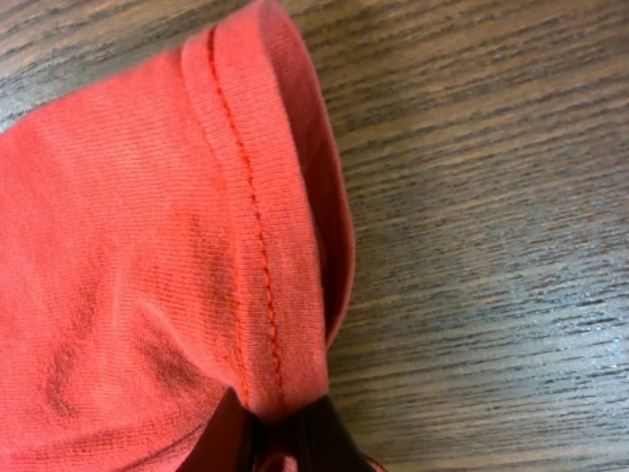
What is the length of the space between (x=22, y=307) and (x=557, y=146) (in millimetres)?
126

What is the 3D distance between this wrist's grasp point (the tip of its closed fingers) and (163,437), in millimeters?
36

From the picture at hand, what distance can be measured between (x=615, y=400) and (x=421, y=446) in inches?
1.62

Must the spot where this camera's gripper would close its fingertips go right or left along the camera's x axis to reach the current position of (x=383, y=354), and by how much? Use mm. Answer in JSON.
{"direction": "right", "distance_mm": 23}

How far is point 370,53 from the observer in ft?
0.264

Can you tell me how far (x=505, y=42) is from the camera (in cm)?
7.9

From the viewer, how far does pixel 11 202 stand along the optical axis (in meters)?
0.097

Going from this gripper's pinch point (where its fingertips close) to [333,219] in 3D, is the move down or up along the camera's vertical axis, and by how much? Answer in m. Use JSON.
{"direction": "up", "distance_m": 0.038}

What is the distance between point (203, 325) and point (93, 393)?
4.0 centimetres

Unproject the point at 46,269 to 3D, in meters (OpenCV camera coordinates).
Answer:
(-0.066, 0.008, 0.100)

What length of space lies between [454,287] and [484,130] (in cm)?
3.2

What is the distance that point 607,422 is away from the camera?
0.095 metres

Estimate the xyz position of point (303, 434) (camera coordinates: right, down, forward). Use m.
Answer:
(-0.002, 0.030, 0.064)

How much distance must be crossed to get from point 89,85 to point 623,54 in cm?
10.1

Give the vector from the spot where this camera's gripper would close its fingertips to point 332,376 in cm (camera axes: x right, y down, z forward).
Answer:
(1.1, -0.3, 0.2)

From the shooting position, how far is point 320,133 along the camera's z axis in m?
0.083

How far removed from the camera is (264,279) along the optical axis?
0.087 m

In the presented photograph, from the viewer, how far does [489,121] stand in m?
0.082

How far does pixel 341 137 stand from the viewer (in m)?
0.084

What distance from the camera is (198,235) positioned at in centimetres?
9.1

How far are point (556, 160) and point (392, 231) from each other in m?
0.033

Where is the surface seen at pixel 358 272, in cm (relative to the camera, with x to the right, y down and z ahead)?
(0.9, 0.8, 9.1)
